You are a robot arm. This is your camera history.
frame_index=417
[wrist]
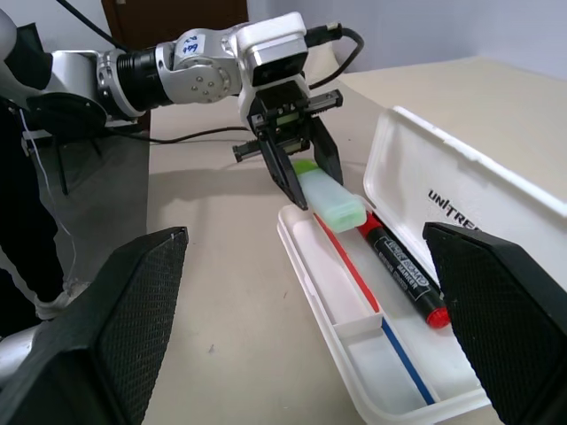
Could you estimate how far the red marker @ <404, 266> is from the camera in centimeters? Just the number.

25.5

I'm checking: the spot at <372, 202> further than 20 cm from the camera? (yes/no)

yes

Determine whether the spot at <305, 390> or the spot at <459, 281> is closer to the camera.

spot at <459, 281>

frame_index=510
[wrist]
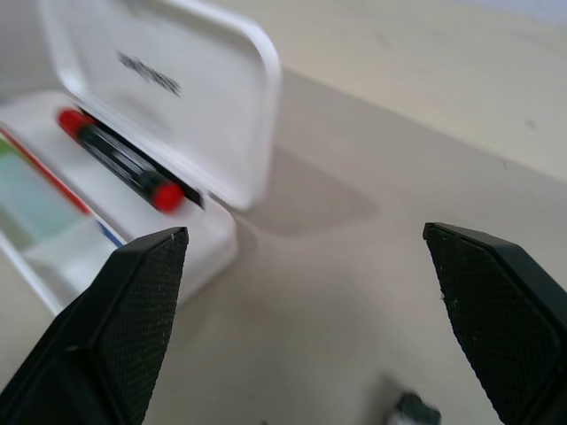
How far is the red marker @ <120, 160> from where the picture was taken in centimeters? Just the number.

21.4

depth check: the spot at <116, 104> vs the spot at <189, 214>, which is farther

spot at <116, 104>

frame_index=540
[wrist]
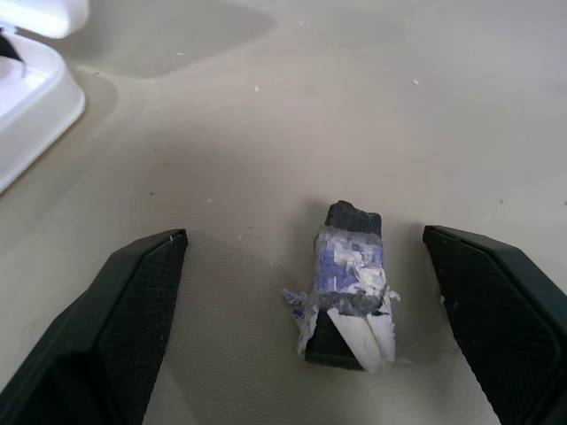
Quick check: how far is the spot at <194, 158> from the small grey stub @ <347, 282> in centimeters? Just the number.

6.6

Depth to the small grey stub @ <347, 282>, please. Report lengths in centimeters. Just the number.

8.2

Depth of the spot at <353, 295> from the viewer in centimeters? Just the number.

8.0

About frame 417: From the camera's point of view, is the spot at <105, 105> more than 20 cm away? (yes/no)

yes

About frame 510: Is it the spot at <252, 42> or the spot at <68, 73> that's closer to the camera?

spot at <252, 42>

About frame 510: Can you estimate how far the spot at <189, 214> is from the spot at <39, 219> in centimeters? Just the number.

8.5

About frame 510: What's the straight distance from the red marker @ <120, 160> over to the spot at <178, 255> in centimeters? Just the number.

14.5

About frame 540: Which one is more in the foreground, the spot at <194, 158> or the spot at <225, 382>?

spot at <225, 382>

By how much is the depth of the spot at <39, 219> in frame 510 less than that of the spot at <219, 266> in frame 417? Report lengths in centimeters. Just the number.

9.5

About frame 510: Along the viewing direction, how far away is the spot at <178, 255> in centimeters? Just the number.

9.5

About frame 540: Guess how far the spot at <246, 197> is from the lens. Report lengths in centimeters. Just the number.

10.9

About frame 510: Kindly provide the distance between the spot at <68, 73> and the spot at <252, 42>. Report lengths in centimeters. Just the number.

19.3

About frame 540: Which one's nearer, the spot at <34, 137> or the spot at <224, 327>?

spot at <224, 327>

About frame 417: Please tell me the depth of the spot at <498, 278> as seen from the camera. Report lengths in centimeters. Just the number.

6.9

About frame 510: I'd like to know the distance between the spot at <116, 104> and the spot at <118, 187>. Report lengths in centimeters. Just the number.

6.2

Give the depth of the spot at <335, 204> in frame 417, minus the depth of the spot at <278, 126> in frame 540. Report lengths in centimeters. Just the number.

13.0

